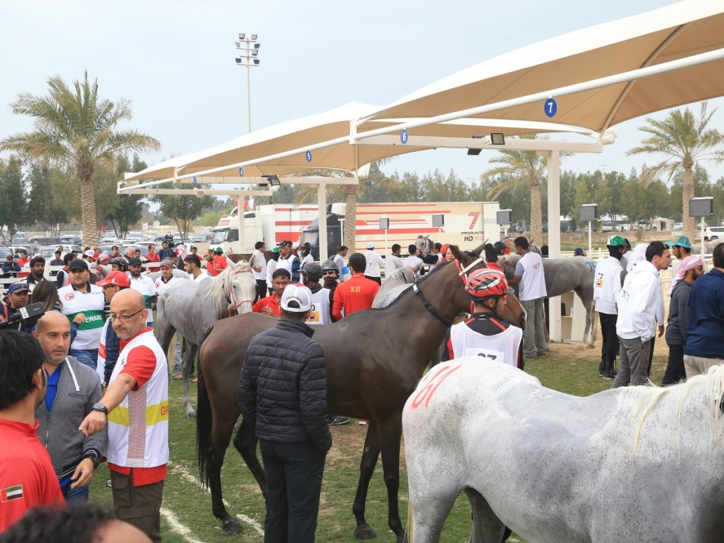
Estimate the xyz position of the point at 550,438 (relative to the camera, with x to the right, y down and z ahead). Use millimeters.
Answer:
(787, 695, 2714)

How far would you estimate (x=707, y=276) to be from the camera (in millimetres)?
6041

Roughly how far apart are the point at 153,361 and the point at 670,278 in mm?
19150

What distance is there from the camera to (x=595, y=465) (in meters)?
2.56

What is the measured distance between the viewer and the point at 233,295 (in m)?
7.98

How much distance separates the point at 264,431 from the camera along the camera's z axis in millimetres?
3928

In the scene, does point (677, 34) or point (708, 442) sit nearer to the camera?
point (708, 442)

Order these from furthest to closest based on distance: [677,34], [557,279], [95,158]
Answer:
[95,158]
[557,279]
[677,34]

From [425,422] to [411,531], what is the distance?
2.20ft

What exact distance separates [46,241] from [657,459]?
60376 mm

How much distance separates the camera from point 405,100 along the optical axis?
9.49 metres

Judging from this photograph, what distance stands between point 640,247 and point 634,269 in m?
2.98

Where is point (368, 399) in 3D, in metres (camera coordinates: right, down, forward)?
(0.05, 1.01, 5.13)

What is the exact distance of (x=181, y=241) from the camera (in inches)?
1745

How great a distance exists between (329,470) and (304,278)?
3.07 m

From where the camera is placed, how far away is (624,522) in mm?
2437

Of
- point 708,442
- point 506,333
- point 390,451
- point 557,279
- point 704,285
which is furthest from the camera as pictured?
point 557,279

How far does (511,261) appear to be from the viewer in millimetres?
12553

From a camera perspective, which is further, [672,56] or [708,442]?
[672,56]

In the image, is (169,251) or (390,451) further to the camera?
(169,251)

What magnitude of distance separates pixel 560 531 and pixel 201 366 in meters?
3.69

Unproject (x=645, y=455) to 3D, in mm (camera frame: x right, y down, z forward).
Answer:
(1063, 689, 2441)

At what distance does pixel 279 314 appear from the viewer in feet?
25.8
